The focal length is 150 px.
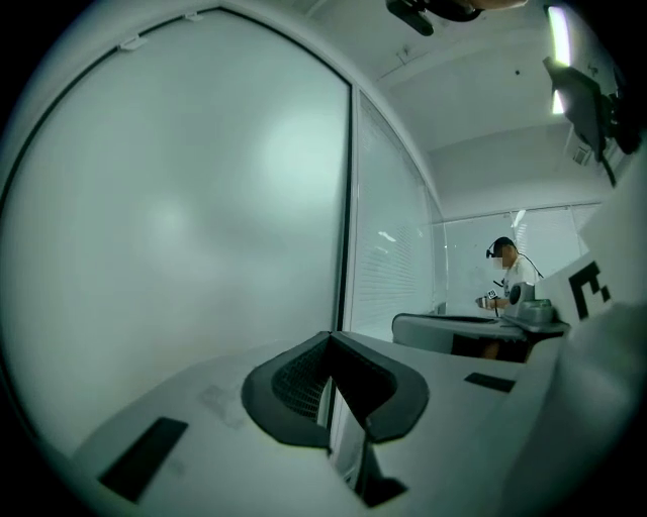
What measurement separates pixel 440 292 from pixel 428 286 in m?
0.770

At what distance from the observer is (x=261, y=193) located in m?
0.301

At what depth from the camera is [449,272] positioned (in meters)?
2.244

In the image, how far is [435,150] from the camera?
7.730ft

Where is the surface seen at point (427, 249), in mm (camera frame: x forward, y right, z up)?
(1225, 901, 71)

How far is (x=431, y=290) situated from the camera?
1.297 meters

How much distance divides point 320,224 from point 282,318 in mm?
258

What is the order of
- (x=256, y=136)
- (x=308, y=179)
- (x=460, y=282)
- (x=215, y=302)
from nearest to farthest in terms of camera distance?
(x=215, y=302) → (x=256, y=136) → (x=308, y=179) → (x=460, y=282)

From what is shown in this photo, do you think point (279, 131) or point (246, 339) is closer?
point (246, 339)

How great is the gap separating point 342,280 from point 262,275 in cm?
23.4

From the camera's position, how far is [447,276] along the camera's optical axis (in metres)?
2.257

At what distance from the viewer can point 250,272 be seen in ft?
0.920

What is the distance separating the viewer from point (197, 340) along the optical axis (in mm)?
201

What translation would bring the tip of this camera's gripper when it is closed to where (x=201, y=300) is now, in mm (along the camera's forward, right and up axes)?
(106, -224, -21)

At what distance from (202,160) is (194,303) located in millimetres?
269

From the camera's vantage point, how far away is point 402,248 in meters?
0.807

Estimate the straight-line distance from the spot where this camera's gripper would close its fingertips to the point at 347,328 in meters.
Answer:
0.348

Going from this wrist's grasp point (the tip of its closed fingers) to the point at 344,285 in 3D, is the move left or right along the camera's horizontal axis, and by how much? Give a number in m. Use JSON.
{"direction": "right", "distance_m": 0.044}

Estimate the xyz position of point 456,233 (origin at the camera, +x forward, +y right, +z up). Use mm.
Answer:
(2202, 2289, 427)

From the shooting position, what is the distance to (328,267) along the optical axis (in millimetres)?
421

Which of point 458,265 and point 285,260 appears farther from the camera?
point 458,265

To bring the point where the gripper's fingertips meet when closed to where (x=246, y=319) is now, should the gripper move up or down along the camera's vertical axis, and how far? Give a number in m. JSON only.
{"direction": "down", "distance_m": 0.068}

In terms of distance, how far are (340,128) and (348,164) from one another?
0.559 ft

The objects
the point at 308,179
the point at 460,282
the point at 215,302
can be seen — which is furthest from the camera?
the point at 460,282

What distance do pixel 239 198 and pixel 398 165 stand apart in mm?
1068

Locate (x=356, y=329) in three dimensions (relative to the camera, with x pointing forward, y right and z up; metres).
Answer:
(0.485, 0.101, -0.245)

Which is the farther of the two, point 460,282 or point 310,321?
point 460,282
